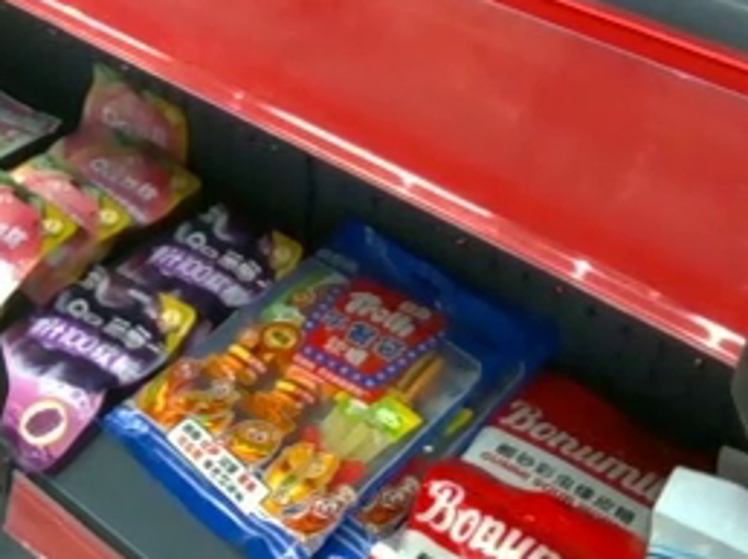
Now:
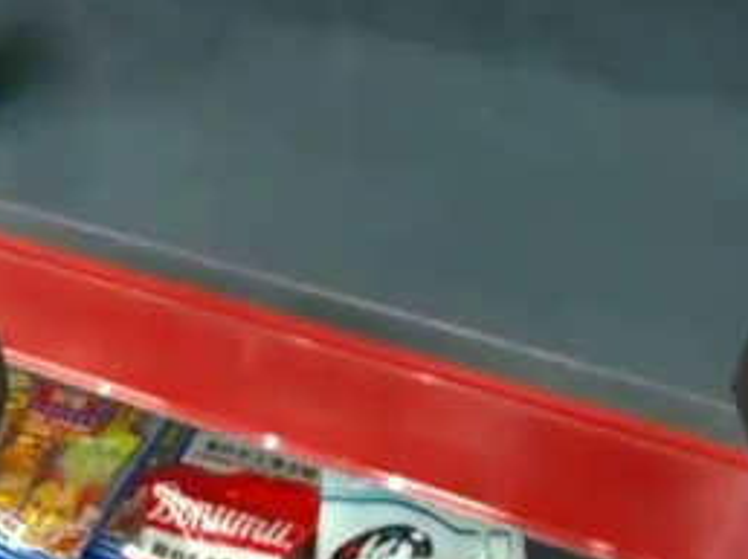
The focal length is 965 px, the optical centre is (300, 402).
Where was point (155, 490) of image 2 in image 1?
[430, 488]
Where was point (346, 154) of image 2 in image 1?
out of view
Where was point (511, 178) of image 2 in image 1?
out of view
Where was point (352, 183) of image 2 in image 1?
out of view
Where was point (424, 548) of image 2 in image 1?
out of view
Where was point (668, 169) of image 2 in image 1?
out of view
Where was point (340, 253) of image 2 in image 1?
out of view
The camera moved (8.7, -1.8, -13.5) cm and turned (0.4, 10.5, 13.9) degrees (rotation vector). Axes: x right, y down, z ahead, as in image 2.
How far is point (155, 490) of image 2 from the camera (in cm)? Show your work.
In image 1: (430, 488)
Lens distortion: small
With the camera's turn undone = (430, 488) rotated by (-0.4, -10.5, -13.9) degrees = (272, 482)
Parallax in x = 272 - 155 = 117 px
Pixels from centre = 272 - 300 = -28 px
Depth = (focal length * move right - pixels from centre * move ahead) / parallax = (965 * 8.7 - (-28) * (-13.5)) / 117 = (8395.5 - 378) / 117 = 8017.5 / 117 = 68.5 cm
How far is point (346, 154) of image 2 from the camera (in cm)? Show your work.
In image 1: out of view, so can't triangulate
Depth by eye ≈ 31.5 cm
